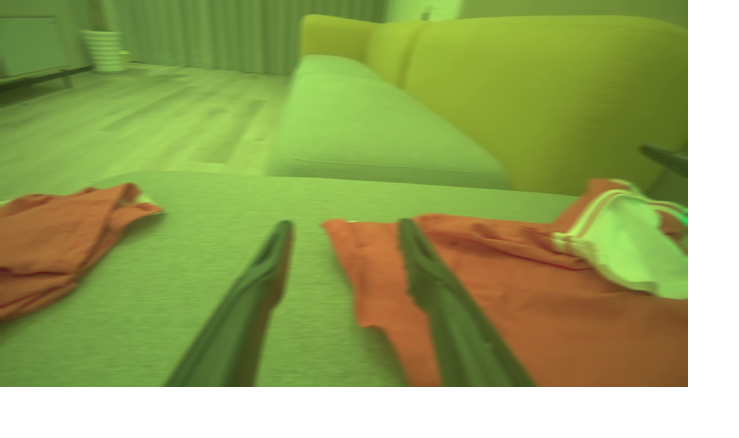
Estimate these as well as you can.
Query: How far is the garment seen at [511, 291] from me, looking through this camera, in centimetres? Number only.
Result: 21.1
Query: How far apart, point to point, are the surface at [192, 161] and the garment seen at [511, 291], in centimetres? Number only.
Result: 127.6
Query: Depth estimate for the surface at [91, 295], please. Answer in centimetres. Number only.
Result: 18.4
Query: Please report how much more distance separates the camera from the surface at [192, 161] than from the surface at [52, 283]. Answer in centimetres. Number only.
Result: 100.0
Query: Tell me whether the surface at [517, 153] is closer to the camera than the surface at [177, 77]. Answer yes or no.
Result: Yes.
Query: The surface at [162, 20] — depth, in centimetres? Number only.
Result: 304.3
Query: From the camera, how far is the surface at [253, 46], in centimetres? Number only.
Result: 327.7
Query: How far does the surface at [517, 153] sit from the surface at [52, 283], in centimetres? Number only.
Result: 81.4
